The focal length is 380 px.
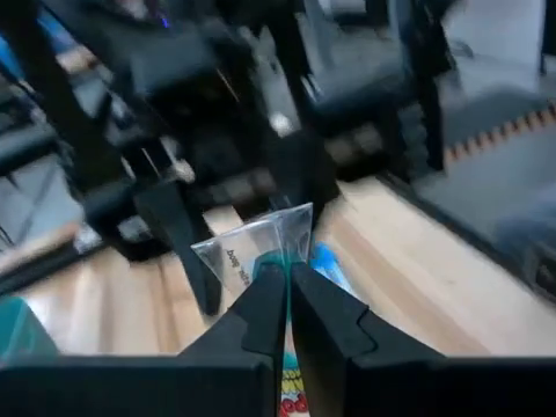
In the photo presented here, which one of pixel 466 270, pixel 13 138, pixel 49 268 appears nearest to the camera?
pixel 466 270

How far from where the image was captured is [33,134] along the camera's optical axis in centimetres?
84.3

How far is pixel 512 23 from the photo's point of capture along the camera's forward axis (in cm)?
272.6

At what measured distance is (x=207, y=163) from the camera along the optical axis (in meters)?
0.217

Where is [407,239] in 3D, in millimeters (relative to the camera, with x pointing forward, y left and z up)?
(408, -137, -33)

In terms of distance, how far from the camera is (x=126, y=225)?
0.743 ft

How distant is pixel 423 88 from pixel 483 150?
1.401 metres

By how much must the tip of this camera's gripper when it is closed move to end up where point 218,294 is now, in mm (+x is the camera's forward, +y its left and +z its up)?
(71, 32, -22)

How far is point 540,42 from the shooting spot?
7.468ft

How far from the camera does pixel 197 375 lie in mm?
35

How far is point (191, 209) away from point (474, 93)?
2.549 m

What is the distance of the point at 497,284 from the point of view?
1.094ft

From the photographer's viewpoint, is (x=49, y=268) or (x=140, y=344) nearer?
(x=140, y=344)

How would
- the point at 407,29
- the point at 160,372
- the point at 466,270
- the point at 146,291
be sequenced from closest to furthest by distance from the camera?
1. the point at 160,372
2. the point at 466,270
3. the point at 146,291
4. the point at 407,29

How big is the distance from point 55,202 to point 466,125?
3.170 meters

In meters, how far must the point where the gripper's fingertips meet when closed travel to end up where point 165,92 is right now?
0.122

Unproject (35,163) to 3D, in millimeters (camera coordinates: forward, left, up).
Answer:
(866, 587, 108)

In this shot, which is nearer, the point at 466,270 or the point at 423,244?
the point at 466,270

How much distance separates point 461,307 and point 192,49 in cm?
29.4

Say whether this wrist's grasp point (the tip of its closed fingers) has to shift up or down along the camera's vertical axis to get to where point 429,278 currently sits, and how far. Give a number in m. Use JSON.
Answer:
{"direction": "down", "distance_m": 0.046}

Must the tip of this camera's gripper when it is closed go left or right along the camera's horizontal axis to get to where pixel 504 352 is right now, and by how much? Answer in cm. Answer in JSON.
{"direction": "right", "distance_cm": 16.5}

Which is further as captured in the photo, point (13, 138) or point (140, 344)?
point (13, 138)

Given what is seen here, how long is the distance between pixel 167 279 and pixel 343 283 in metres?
0.238

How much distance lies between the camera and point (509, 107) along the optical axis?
2098mm

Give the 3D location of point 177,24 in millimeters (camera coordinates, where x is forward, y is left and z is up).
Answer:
(228, 62, 114)

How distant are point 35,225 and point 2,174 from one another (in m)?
2.460

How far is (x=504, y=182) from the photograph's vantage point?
1.658 metres
